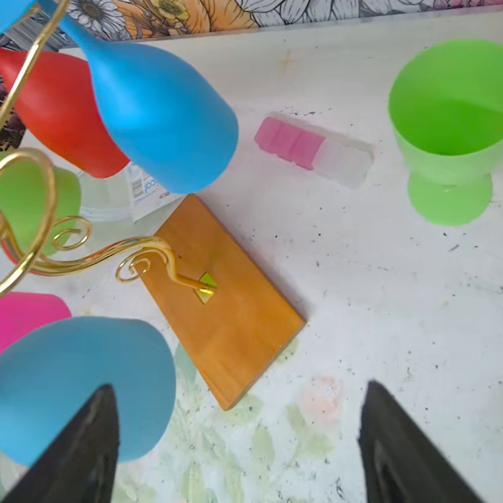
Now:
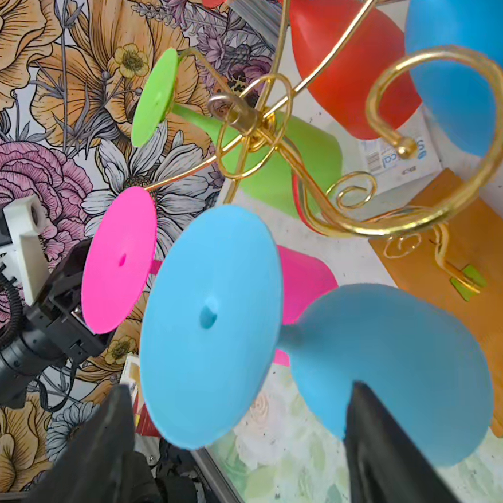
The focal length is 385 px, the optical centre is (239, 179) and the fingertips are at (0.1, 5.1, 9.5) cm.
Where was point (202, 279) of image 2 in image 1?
out of view
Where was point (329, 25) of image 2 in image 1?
[44, 79]
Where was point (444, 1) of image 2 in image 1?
[112, 81]
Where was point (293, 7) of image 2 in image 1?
[1, 61]
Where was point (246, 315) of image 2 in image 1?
out of view
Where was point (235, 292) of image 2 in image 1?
out of view
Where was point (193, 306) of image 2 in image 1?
out of view
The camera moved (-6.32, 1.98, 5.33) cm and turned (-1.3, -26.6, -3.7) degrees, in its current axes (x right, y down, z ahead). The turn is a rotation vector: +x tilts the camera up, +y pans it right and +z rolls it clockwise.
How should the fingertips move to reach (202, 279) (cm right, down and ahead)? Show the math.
In image 1: out of view, so can't triangulate
Depth ≈ 14.5 cm
Right of the camera ≈ -1.4 cm
Down from the camera ≈ 3.5 cm
Offset = (right, down, depth) − fingertips = (-1.4, 3.5, 14.5) − (0.1, 5.1, 9.5) = (-1.5, -1.6, 5.0) cm
Would the fingertips close on that exact spot? no
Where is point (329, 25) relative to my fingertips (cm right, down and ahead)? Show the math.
In image 1: (44, 79)
Lens distortion: small
Corrected for the turn = (44, 79) rotated by (1.3, 26.6, 3.7) degrees = (243, 75)
Disparity in x = 243 − 329 = -86 px
Pixels from centre = 243 − 239 = 4 px
Depth = (focal length × move right − pixels from centre × move ahead) ÷ disparity = (385 × (-6.32) − 4 × 5.33) ÷ (-86) = (-2433.2 − 21.32) ÷ (-86) = -2454.52 ÷ (-86) = 28.5 cm
Right of the camera ≈ 6.7 cm
Down from the camera ≈ -10.7 cm
Offset = (right, down, depth) − fingertips = (6.7, -10.7, 28.5) − (0.1, 5.1, 9.5) = (6.6, -15.8, 19.0) cm
Would the fingertips close on that exact spot? no
